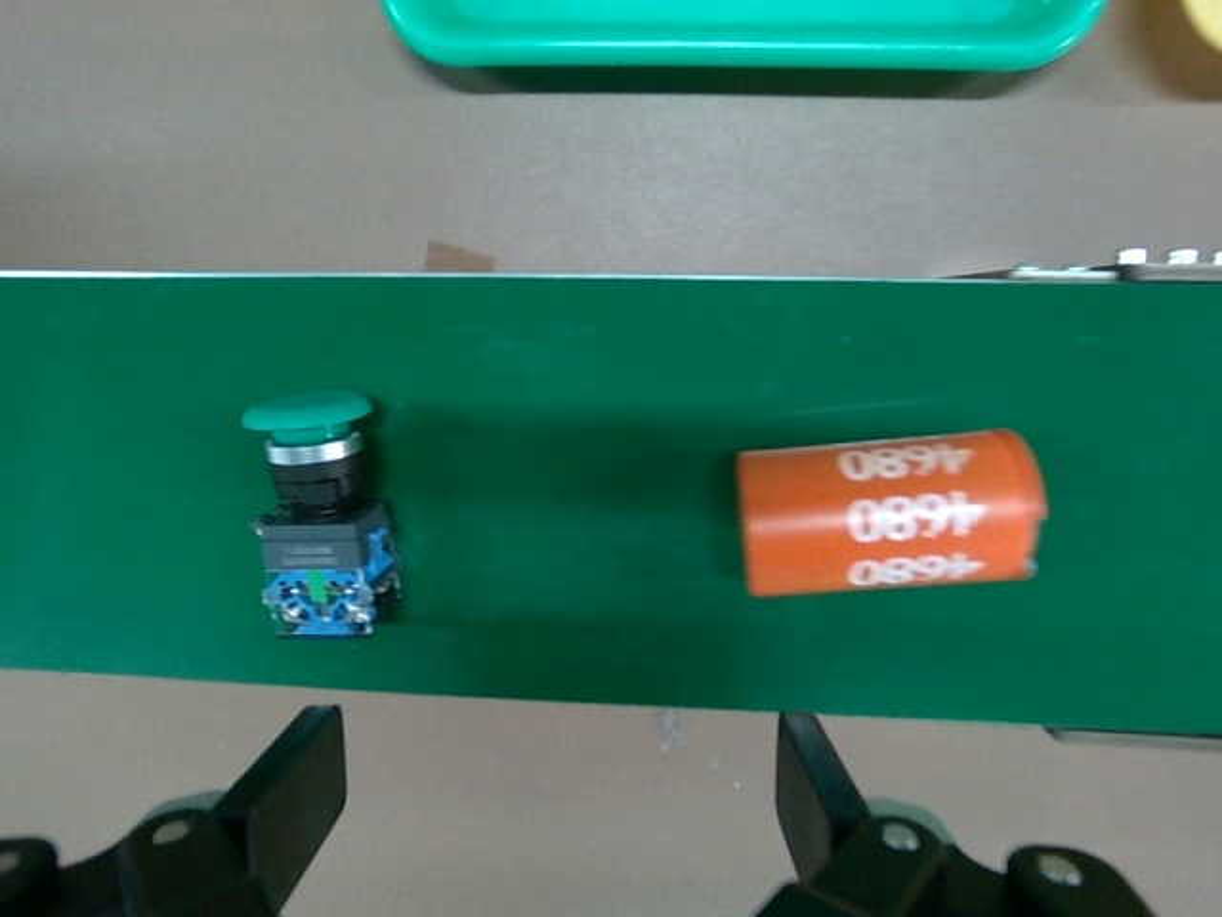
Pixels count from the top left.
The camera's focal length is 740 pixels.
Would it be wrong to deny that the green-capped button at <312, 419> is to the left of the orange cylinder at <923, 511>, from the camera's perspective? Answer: yes
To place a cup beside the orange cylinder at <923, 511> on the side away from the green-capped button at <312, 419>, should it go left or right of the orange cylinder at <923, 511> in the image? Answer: right
